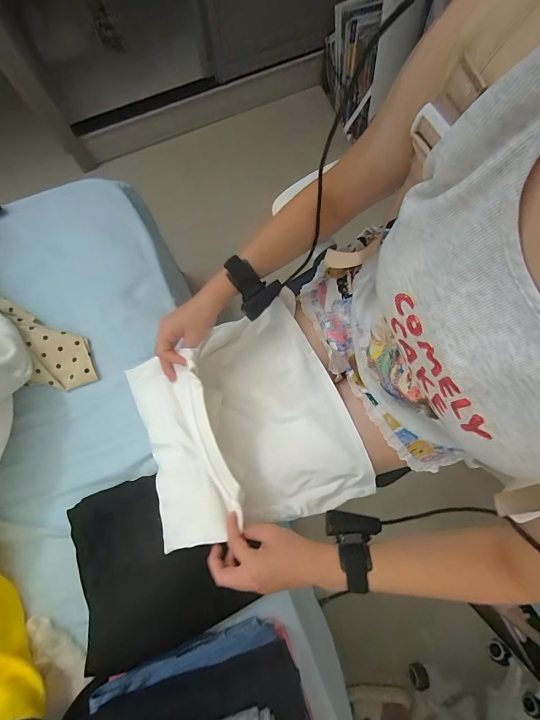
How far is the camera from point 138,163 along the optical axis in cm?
120.2

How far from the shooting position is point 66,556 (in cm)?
48.9

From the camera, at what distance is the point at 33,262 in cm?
58.5

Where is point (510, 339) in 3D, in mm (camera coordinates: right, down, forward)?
(162, -14, 219)

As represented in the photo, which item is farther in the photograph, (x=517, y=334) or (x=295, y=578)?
(x=295, y=578)

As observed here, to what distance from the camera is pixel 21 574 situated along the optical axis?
1.605 ft

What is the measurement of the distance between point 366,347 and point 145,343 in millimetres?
380

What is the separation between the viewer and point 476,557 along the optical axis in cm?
34.5

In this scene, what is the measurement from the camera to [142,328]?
582 mm

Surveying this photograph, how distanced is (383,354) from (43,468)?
1.804ft

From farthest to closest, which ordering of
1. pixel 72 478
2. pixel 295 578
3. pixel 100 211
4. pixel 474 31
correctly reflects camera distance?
pixel 100 211 → pixel 72 478 → pixel 295 578 → pixel 474 31

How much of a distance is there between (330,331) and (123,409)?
36.7 centimetres

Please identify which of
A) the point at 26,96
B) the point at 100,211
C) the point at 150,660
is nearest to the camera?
the point at 150,660

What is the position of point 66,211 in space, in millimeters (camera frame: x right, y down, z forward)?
(-389, -284, 623)

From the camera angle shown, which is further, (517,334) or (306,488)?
(306,488)

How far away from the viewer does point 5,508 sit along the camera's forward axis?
505 mm

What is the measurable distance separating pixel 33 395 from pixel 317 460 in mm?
481

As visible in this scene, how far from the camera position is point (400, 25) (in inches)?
38.16

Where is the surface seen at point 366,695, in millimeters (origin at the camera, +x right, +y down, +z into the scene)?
(328, 1136, 1101)

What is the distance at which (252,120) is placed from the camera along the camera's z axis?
1.246 meters

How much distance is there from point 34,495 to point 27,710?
0.252 meters

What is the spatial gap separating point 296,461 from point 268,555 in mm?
166

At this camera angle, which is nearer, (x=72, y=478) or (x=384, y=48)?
(x=72, y=478)
